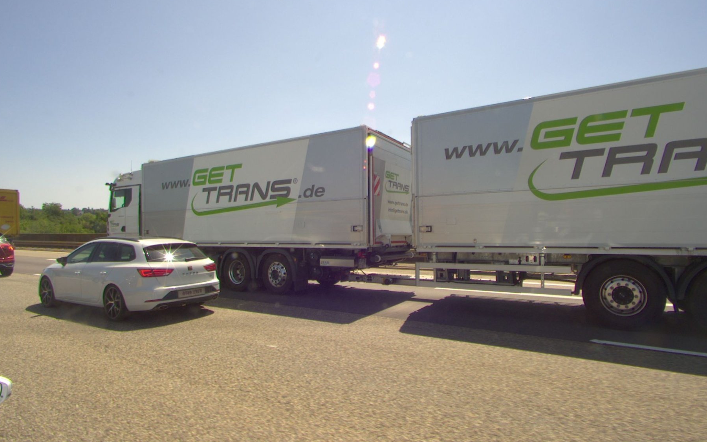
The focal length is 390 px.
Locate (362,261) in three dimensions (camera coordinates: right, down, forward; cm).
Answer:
(19, 83, 829)

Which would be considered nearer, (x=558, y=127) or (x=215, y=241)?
(x=558, y=127)

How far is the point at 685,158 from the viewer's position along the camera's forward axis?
5.42m

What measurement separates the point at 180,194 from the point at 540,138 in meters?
9.50

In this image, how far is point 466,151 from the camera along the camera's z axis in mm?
7007

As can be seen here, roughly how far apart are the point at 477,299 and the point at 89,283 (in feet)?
25.4

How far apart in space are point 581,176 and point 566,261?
1.45m

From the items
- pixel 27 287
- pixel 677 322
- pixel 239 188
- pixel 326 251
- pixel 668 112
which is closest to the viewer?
pixel 668 112

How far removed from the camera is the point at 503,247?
260 inches

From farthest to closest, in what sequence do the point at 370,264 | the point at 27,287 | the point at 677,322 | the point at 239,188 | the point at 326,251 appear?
the point at 27,287 > the point at 239,188 > the point at 326,251 > the point at 370,264 > the point at 677,322

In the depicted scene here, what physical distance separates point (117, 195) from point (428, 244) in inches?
447

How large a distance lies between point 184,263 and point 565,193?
6502 mm

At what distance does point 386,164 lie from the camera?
332 inches

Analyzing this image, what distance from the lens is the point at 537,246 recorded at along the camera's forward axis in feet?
20.8

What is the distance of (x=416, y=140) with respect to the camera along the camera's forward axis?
24.5ft

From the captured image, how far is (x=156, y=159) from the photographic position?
12.9m

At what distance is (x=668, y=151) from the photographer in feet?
18.2

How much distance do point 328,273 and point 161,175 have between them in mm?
6377

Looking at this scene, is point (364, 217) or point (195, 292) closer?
point (195, 292)

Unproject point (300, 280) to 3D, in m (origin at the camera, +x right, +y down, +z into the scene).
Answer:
(-1.26, 1.36, 9.08)

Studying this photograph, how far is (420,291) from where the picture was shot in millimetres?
9884

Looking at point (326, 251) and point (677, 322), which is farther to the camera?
point (326, 251)

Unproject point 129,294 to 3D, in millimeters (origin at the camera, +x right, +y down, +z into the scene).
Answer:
(-3764, 1189, 6427)
